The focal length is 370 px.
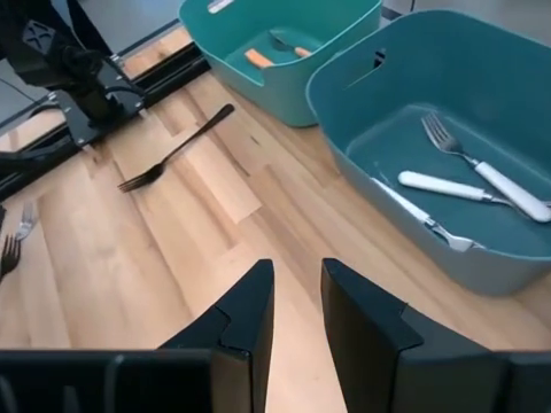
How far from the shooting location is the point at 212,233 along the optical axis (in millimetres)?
452

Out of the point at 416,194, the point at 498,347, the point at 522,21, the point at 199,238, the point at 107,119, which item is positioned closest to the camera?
the point at 498,347

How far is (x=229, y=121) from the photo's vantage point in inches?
21.98

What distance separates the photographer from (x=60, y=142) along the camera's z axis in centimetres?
59.4

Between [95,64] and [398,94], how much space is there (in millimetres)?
434

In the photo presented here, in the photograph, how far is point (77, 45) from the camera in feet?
1.719

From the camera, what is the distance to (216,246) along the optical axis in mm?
440

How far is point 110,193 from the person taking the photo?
0.535 m

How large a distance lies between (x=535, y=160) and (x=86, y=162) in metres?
0.606

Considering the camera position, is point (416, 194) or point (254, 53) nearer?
point (416, 194)

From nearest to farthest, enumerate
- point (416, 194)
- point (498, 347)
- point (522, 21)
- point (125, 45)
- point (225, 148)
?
1. point (498, 347)
2. point (416, 194)
3. point (225, 148)
4. point (522, 21)
5. point (125, 45)

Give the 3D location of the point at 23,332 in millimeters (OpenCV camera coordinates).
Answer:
(-305, 152, 438)

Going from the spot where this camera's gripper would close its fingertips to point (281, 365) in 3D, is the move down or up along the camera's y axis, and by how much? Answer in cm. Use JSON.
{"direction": "down", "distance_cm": 13.1}

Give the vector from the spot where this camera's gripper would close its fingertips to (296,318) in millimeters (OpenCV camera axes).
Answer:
(13, 92, 262)

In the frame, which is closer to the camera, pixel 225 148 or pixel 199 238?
pixel 199 238

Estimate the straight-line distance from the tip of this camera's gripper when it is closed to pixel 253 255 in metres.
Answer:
0.316

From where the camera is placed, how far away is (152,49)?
722 mm

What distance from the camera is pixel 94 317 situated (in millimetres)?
426

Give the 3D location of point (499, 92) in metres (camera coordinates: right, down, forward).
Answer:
(0.230, -0.117, 0.386)

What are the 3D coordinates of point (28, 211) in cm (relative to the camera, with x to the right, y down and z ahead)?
(-38.0, 0.8, 55.7)

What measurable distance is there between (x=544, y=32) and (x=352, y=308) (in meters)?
2.122

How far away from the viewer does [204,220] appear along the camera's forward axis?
1.525 ft

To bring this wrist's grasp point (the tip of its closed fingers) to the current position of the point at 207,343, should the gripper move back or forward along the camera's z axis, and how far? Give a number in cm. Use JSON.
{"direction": "back", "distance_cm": 5.0}

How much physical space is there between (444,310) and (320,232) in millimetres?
145

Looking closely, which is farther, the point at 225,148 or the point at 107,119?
the point at 107,119

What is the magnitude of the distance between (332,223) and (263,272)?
33.5cm

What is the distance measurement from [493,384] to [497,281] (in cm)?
30.0
